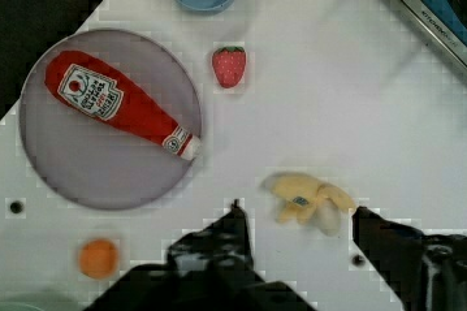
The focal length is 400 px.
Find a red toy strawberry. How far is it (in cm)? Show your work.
Position in the image: (229, 65)
Opposite edges: (229, 47), (229, 87)
Size in pixels = 87 - 47 = 40 px
Actual size ~ 5.5 cm
Depth = focal length * actual size / size in pixels = 400 * 5.5 / 40 = 55.0 cm
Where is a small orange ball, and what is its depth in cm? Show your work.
Position in the image: (99, 258)
Opposite edges: (77, 258), (120, 258)
Size in pixels = 120 - 77 = 43 px
Actual size ~ 5.9 cm
Depth = focal length * actual size / size in pixels = 400 * 5.9 / 43 = 54.9 cm
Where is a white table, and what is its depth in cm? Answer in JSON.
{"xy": [346, 117], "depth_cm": 57.6}
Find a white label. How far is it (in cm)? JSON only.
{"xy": [100, 96], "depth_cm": 51.8}
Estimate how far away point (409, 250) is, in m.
0.134
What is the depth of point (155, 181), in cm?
57.4
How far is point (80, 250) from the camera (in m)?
0.574
